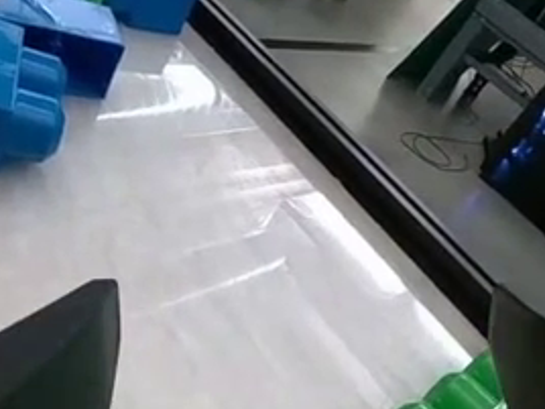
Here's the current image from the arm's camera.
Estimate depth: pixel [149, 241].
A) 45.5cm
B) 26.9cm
B) 26.9cm
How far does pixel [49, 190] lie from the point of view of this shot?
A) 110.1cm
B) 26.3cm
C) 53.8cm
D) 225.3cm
B) 26.3cm
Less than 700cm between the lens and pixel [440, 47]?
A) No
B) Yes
B) Yes
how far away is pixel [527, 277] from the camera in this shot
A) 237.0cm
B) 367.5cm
A) 237.0cm
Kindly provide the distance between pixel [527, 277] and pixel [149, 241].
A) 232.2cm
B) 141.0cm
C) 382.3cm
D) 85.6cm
A) 232.2cm
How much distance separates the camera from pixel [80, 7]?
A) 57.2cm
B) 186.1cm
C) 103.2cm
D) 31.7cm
D) 31.7cm
